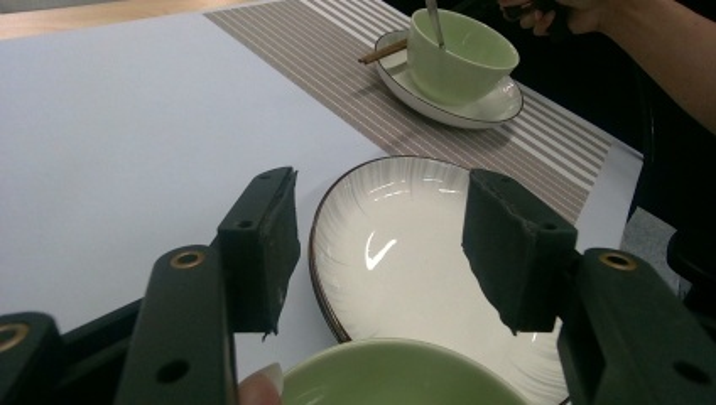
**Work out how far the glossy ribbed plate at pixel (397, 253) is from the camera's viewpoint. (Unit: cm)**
approx. 25.3 centimetres

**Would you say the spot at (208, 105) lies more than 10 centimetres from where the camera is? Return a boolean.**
true

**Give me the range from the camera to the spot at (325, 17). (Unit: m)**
approx. 0.494 metres

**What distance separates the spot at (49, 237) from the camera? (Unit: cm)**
approx. 20.8 centimetres

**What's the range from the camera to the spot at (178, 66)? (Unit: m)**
approx. 0.342 metres

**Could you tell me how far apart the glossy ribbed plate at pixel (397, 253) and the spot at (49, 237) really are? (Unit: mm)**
approx. 210 millimetres

